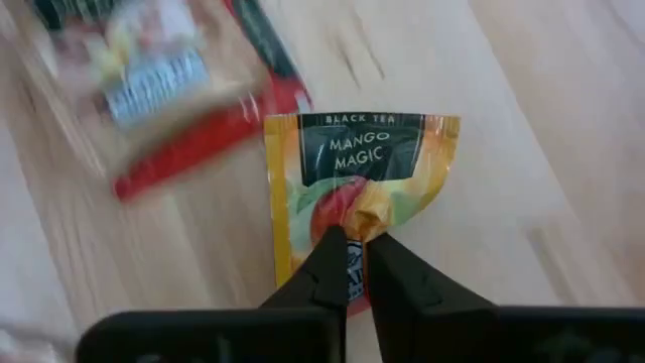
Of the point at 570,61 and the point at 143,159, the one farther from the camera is the point at 570,61.
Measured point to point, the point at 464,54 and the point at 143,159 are 120 mm apart.
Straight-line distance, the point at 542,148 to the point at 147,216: 143 mm.
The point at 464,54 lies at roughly 123 mm from the camera.
